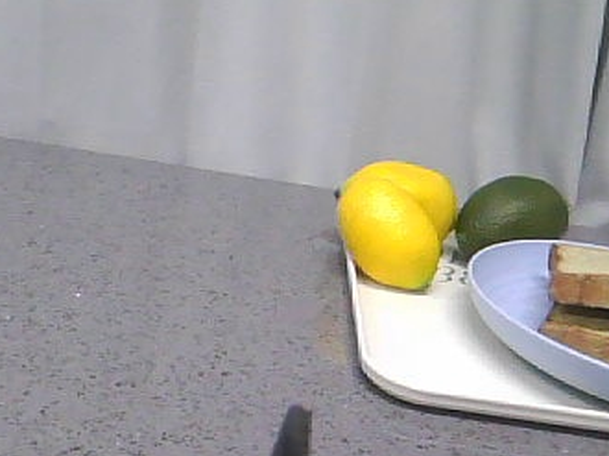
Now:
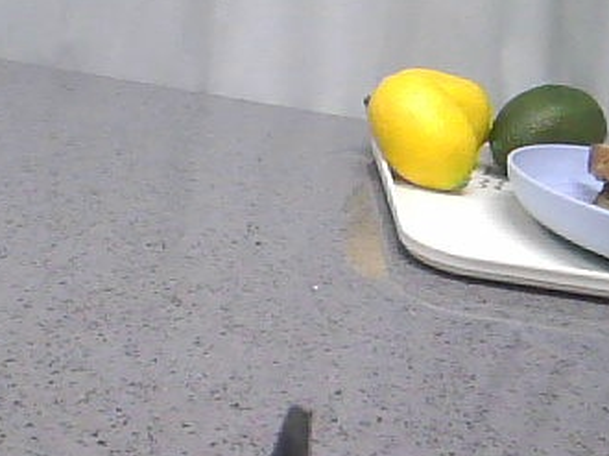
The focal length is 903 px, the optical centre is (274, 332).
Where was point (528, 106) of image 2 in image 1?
[492, 200]
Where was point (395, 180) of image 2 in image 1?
[361, 281]
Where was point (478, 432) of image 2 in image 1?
out of view
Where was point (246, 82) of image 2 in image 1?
[223, 153]
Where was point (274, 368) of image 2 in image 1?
out of view
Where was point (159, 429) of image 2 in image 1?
out of view
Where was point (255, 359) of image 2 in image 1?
out of view
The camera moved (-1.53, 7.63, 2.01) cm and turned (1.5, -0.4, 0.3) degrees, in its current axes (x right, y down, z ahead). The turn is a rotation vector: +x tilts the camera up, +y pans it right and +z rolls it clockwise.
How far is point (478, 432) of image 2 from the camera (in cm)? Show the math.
Same point in image 1: out of view, so can't triangulate
Depth by eye ~ 31.1 cm
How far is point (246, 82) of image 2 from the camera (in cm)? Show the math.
Same point in image 1: (223, 153)
Lens distortion: small
Corrected for the turn = (223, 153) rotated by (-1.5, 0.4, -0.3) degrees = (229, 178)
Disparity in y = 178 - 82 = 96 px
Pixels from centre = 178 - 332 = -154 px
Depth = (focal length * move down - pixels from centre * move ahead) / disparity = (903 * 7.63 - (-154) * 2.01) / 96 = (6889.89 - (-309.54)) / 96 = 7199.43 / 96 = 75.0 cm
